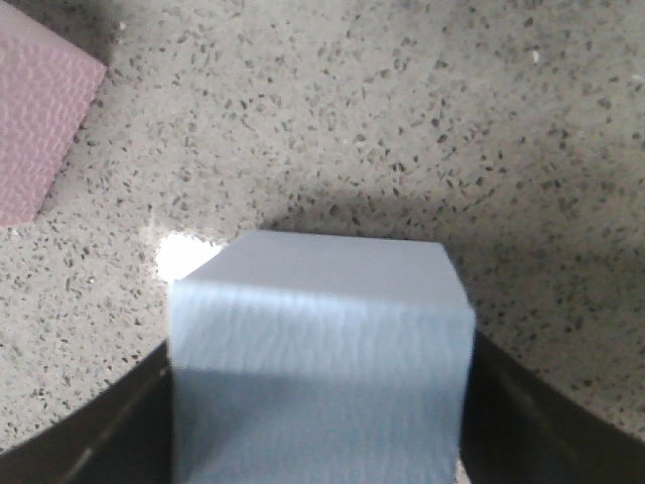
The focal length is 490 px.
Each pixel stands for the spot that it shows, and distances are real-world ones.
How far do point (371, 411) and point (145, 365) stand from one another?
0.146 feet

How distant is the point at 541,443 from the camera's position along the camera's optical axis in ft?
0.236

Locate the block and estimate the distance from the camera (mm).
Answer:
(317, 344), 97 mm

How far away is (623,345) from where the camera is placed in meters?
0.148

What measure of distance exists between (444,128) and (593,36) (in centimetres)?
4.6

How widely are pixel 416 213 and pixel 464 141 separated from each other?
2.5 cm

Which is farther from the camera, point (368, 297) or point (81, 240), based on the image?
point (81, 240)

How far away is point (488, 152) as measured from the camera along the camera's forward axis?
147mm

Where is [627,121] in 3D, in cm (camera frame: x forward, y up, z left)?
(14.1, 3.1, -8.6)

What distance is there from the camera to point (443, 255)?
5.37 inches

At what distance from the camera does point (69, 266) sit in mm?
170

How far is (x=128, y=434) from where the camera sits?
78 mm

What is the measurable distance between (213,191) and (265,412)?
81 millimetres

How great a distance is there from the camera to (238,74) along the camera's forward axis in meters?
0.155

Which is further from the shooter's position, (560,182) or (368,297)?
(560,182)

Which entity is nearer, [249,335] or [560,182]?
[249,335]

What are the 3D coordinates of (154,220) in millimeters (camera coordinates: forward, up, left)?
(164, 3, 54)

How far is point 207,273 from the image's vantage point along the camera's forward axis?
10.5 cm
